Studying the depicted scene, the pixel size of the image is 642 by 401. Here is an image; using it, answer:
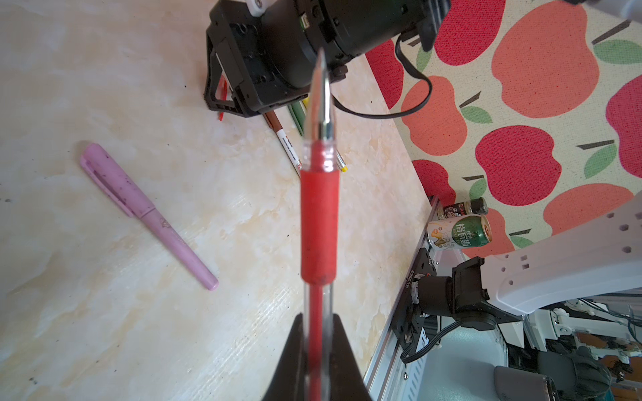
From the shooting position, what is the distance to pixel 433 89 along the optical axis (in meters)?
0.54

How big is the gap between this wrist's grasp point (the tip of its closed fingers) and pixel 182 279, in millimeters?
149

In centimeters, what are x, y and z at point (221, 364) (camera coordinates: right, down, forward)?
(-8.2, 13.7, 19.5)

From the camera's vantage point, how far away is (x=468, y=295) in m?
0.34

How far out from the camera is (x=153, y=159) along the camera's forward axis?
0.643 feet

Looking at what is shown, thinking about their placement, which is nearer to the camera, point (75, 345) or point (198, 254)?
point (75, 345)

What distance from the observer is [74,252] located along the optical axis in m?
0.15

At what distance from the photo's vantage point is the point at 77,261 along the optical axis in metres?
0.15

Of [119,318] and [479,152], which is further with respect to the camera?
[479,152]

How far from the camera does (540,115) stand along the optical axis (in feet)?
1.49

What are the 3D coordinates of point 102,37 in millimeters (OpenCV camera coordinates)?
(-181, -126, 190)

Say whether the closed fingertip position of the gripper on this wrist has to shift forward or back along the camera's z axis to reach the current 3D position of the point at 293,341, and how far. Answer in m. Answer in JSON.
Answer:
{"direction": "back", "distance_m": 0.018}

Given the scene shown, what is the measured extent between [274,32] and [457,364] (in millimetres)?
650

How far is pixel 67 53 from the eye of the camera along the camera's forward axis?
17.3 cm

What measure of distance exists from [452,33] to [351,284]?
0.53m

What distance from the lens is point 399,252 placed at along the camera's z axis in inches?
17.15

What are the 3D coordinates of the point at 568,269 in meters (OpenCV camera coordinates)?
(0.266, 0.073, 0.237)

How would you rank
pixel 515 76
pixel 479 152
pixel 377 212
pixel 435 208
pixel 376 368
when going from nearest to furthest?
pixel 376 368 < pixel 377 212 < pixel 515 76 < pixel 479 152 < pixel 435 208

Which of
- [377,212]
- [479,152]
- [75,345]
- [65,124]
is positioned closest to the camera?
[75,345]

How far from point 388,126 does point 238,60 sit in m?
0.43

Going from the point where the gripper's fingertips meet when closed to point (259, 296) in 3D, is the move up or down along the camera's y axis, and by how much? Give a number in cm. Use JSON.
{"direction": "down", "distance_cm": 4.6}

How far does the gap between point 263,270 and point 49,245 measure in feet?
0.52

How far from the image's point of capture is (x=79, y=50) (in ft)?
0.58

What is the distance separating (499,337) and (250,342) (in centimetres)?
89.0

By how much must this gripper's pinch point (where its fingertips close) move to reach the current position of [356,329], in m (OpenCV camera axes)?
(0.057, 0.123, 0.218)

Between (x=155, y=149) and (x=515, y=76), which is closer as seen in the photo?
(x=155, y=149)

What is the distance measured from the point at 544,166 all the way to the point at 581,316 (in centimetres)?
91.8
